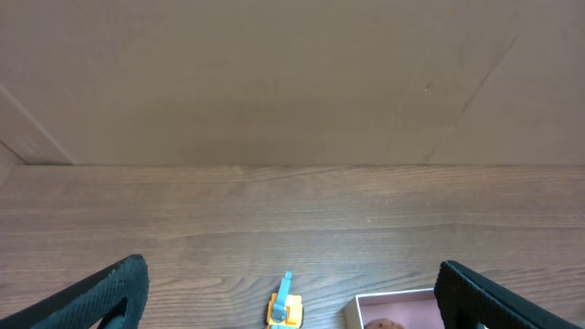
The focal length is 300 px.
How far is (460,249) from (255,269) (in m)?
0.418

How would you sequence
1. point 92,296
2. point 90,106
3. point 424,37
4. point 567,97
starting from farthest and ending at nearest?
point 567,97 → point 90,106 → point 424,37 → point 92,296

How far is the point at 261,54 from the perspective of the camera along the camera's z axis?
45.4 cm

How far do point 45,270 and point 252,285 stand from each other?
37.2 cm

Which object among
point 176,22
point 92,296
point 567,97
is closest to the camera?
point 92,296

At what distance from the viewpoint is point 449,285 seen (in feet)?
0.289

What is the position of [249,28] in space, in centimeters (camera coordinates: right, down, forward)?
(-6.2, -19.3, 41.7)

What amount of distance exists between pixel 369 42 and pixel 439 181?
16.31 inches

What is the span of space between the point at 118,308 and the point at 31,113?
0.632m

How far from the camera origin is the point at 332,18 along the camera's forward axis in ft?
1.347

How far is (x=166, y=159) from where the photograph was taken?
661 millimetres

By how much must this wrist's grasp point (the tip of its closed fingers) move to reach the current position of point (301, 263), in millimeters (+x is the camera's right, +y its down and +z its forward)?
(14, 155, 473)

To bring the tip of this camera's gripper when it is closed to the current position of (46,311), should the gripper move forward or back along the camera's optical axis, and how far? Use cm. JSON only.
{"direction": "back", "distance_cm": 3.6}

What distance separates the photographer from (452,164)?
738 millimetres

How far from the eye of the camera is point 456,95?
1.783 feet

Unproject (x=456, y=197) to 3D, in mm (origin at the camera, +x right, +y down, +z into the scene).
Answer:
(375, 75, 682)

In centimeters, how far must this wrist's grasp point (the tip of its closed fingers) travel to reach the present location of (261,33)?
40.1

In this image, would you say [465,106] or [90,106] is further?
[465,106]

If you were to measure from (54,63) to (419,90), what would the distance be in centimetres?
59.4

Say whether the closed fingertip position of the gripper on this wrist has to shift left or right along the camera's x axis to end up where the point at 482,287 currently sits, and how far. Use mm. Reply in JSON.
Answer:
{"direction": "right", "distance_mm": 48}

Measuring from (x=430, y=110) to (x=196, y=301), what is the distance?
0.557 meters

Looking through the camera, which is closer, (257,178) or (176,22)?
(176,22)

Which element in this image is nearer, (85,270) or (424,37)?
(424,37)

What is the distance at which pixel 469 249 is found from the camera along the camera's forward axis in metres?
0.609

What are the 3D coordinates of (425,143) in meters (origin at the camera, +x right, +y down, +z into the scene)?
(0.292, -0.050, 0.658)

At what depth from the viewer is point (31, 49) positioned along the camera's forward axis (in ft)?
1.398

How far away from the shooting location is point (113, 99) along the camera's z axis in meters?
0.511
